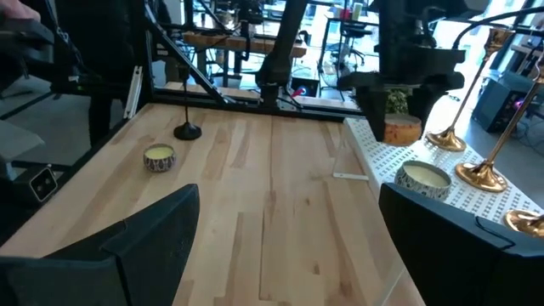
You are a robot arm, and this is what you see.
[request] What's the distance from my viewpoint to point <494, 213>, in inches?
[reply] Approximately 13.4 inches.
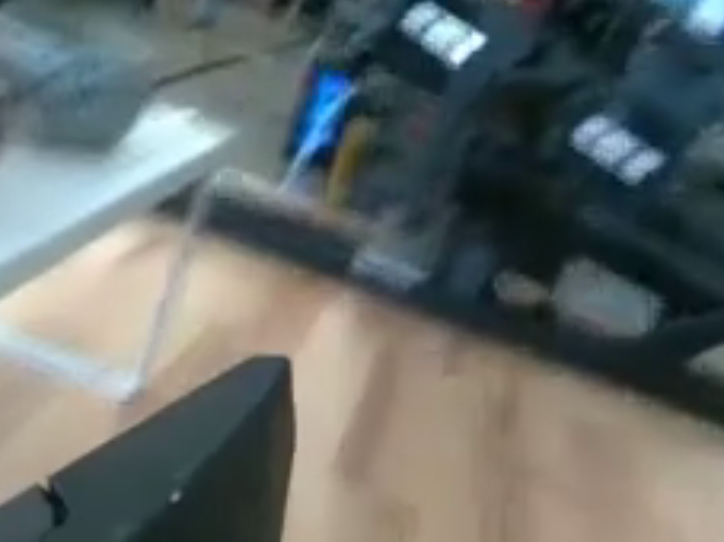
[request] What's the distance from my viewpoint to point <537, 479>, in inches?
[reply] Approximately 21.1 inches.
